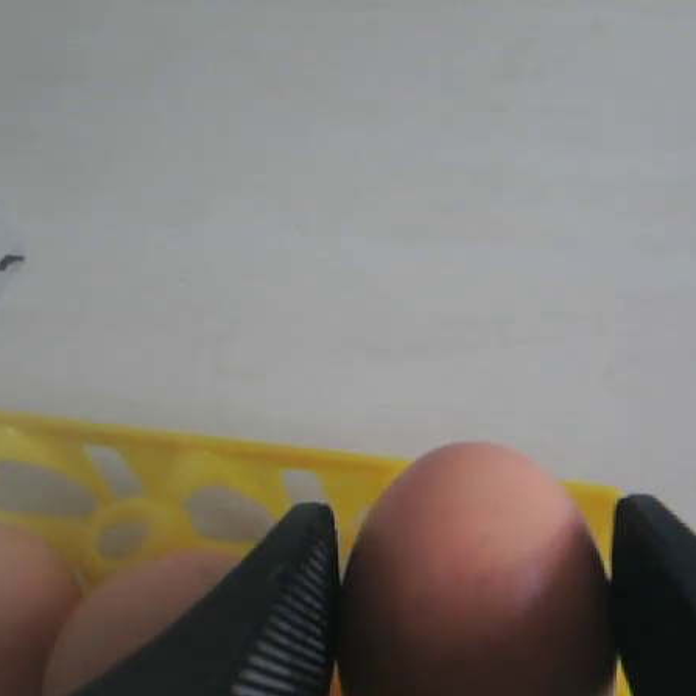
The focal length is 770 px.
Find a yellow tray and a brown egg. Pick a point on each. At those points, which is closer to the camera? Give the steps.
Yellow tray: pixel (204, 494), depth ≈ 16.9 cm
Brown egg: pixel (474, 645), depth ≈ 9.4 cm
Depths: 9.4 < 16.9
Closer to the camera: brown egg
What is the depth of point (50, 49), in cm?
30.5
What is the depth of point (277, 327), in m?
0.228
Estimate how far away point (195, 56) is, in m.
0.295
